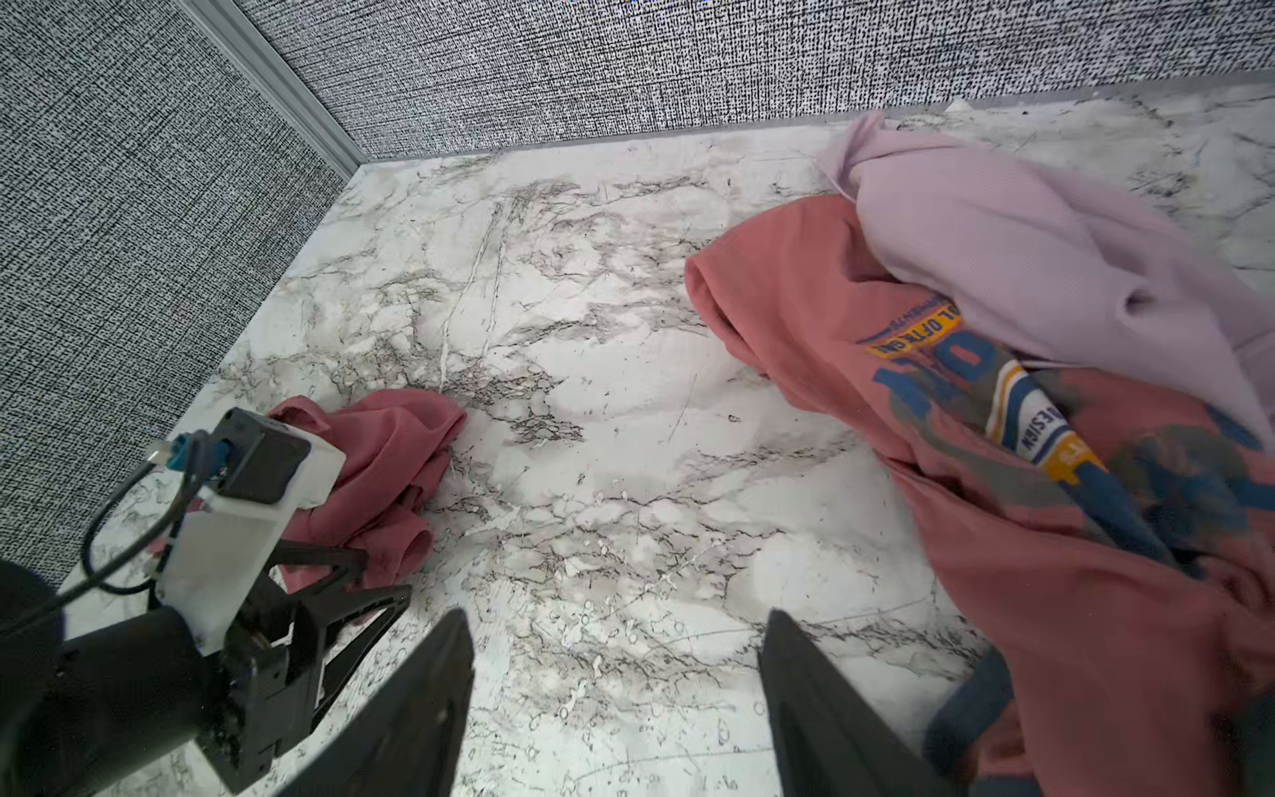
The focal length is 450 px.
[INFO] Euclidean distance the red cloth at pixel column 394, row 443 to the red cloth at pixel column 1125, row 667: 372 millimeters
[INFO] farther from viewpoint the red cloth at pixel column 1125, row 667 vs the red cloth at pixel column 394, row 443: the red cloth at pixel column 394, row 443
